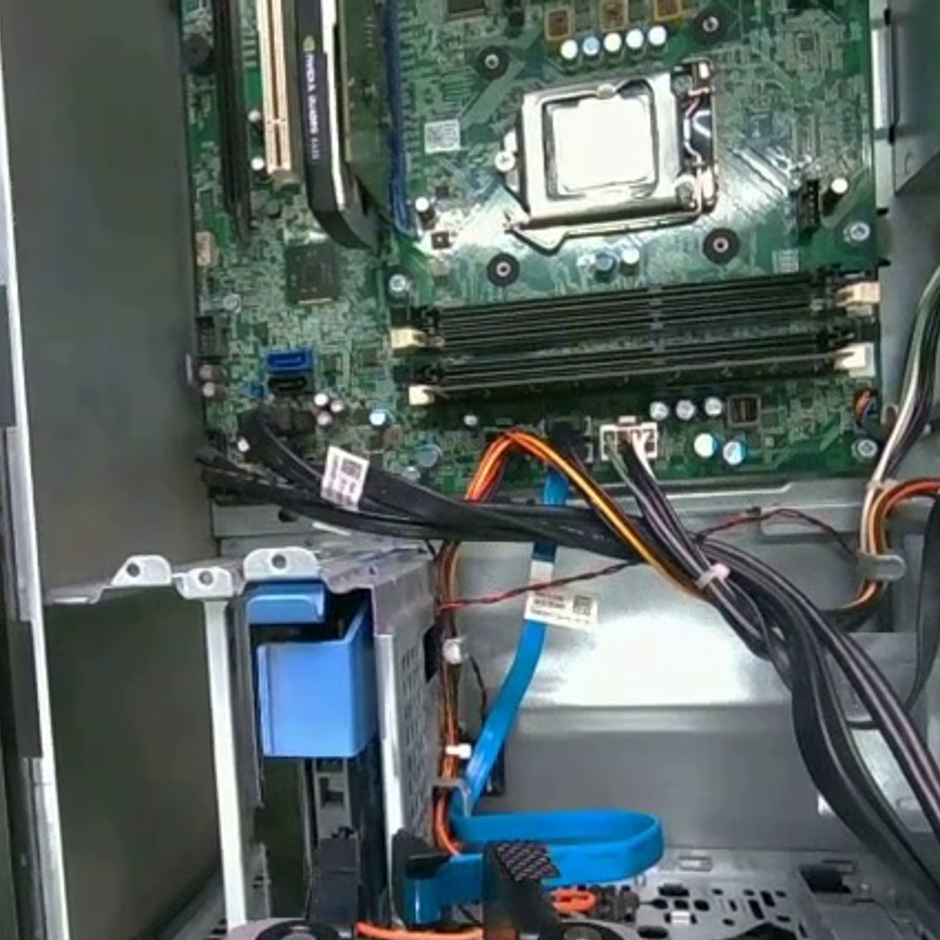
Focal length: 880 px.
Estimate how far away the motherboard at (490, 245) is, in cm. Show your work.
Actual span: about 24.4 cm
Edge pixels: (195, 245), (879, 245)
Apparent span = 879 - 195 = 684 px
Distance = focal length * actual span / apparent span = 880 * 24.4 / 684 = 31.4 cm
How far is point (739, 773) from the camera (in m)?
0.328
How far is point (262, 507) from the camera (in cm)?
35.5
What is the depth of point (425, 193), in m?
0.324
